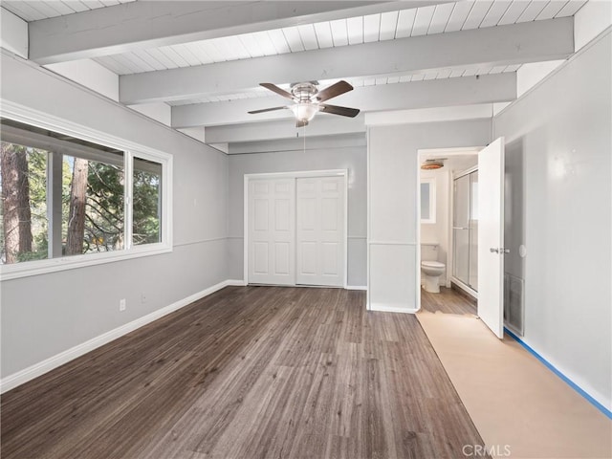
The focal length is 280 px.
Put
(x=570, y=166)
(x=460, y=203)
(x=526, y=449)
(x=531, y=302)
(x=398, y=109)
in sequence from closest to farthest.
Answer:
(x=526, y=449)
(x=570, y=166)
(x=531, y=302)
(x=398, y=109)
(x=460, y=203)

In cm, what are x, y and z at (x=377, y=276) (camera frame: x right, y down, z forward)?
(97, 65, 380)

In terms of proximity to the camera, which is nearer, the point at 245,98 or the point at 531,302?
the point at 531,302

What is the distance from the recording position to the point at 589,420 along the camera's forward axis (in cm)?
169

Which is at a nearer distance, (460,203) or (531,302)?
(531,302)

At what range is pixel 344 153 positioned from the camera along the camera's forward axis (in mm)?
4879

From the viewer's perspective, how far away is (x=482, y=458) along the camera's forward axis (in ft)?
4.66

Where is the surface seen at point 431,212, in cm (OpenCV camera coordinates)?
(237, -31, 524)

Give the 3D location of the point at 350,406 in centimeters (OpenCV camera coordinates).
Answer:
(29, 116, 181)

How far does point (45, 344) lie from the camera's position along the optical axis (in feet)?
7.31

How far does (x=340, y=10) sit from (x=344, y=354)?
258 cm

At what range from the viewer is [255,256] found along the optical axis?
17.4 ft

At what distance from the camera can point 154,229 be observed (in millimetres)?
3537

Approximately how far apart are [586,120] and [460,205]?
2909mm

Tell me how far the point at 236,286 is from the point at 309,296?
1.54 metres

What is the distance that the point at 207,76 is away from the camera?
2.67m

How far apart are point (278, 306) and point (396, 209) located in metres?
2.12

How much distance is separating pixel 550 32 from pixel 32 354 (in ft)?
15.1

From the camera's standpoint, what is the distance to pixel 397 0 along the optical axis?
1518 mm

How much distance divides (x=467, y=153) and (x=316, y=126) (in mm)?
2051

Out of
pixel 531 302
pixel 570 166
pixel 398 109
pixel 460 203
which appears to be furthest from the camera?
pixel 460 203

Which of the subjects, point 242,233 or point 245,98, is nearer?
point 245,98

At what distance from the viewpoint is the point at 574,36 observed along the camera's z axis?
2029 mm
